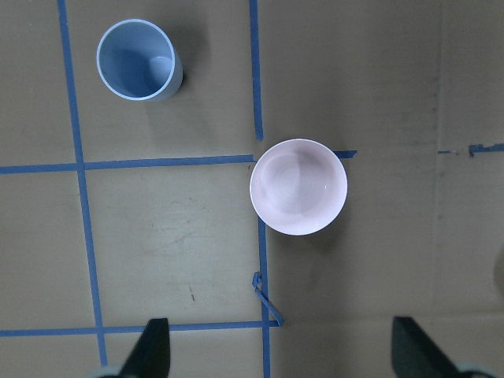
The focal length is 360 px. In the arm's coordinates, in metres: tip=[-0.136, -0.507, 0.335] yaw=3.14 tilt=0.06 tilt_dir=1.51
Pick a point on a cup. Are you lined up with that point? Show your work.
Cup: pixel (138, 63)
Where the gripper would land: (264, 193)
Offset right in the picture ≈ -0.153 m
Offset up in the picture ≈ 0.166 m
Picture right, in the arm's axes = (cos(yaw), sin(yaw)) = (cos(3.14), sin(3.14)) = (-1.000, 0.002)
Picture up, in the arm's axes = (-sin(yaw), cos(yaw)) = (-0.002, -1.000)
Move = offset right × picture right + offset up × picture up = -0.153 × (-1.000, 0.002) + 0.166 × (-0.002, -1.000) = (0.153, -0.166) m
Target = tip + move = (-0.136, -0.507) + (0.153, -0.166) = (0.017, -0.673) m
Length of the move = √(0.153² + (-0.166)²) = 0.226 m
Lined up (within 0.02 m)? 0.226 ≥ 0.02, so no
